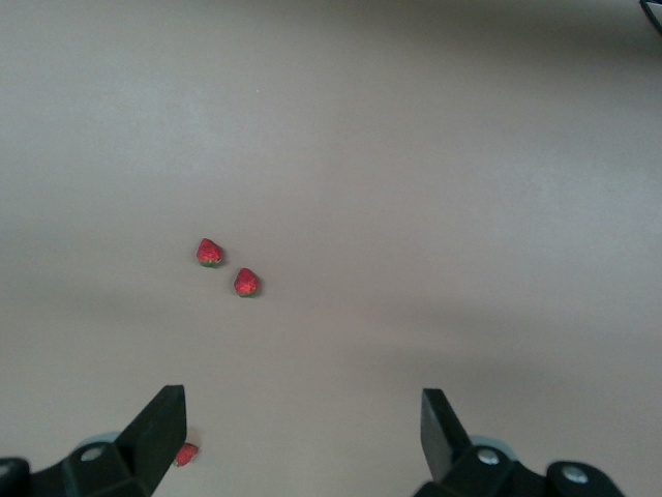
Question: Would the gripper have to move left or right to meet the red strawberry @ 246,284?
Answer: left

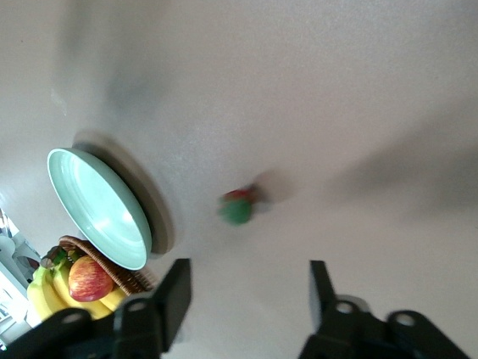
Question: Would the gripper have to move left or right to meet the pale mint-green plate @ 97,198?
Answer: left

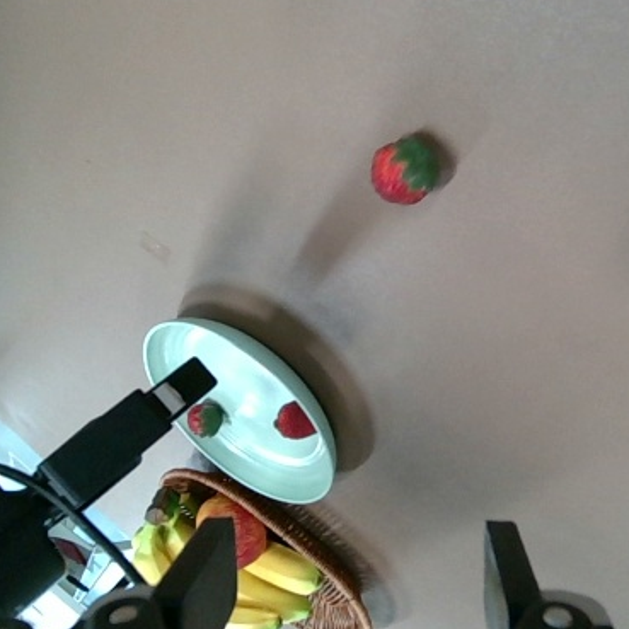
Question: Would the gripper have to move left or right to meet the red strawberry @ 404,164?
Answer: right

